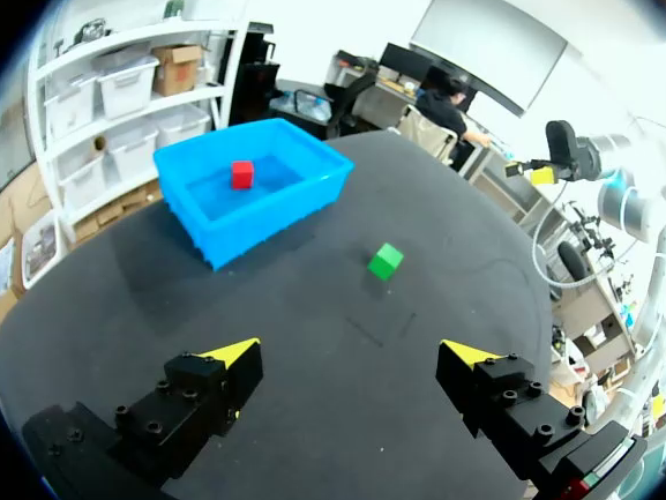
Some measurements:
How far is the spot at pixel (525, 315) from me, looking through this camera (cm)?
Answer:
36.1 centimetres
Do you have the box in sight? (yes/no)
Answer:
Yes
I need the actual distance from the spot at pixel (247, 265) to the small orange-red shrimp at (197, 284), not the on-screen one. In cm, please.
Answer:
I don't see any small orange-red shrimp in this image.
